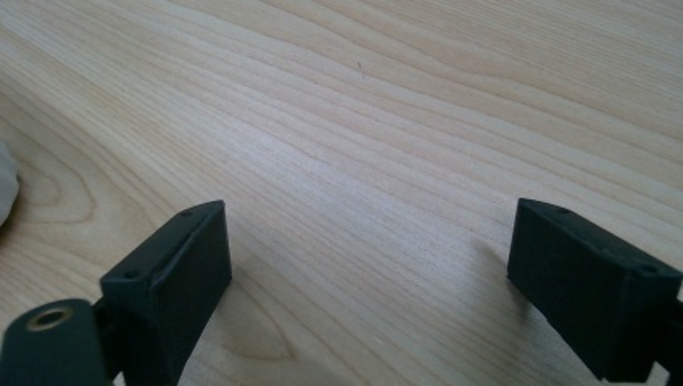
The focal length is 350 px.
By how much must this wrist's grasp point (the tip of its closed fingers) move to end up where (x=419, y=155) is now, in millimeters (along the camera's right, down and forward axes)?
(19, -20, 13)

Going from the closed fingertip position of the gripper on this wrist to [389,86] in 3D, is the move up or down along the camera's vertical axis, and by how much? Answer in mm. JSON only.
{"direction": "up", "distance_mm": 49}

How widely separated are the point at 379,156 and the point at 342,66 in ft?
0.152

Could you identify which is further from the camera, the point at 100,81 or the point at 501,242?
the point at 100,81

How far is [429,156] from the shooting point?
12.5 centimetres

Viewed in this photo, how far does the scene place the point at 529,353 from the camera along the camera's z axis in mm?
95

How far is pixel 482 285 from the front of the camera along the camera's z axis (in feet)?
0.340

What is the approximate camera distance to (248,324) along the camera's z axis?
0.322 feet

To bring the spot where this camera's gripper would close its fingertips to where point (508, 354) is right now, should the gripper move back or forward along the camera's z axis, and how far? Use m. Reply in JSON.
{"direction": "back", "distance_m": 0.018}

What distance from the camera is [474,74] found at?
144mm

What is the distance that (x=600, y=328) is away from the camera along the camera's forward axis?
62 millimetres

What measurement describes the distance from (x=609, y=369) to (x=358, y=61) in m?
0.128

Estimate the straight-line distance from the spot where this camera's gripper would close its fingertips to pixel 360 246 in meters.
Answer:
0.011

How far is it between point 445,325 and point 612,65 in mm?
135

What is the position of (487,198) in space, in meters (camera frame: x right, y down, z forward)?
(0.049, 0.002, 0.117)

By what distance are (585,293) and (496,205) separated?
0.054 m

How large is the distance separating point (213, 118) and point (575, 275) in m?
0.122

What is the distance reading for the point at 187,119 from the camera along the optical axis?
0.132 meters

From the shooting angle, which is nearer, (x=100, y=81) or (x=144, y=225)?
(x=144, y=225)

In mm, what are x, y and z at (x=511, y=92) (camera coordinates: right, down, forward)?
(68, -40, 139)

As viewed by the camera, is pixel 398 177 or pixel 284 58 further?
pixel 284 58

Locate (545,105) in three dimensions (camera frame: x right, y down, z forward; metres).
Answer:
(0.080, -0.034, 0.136)

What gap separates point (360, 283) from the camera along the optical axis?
0.340 feet

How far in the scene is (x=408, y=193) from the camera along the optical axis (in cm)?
11.8

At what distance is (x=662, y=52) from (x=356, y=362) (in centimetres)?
18.1
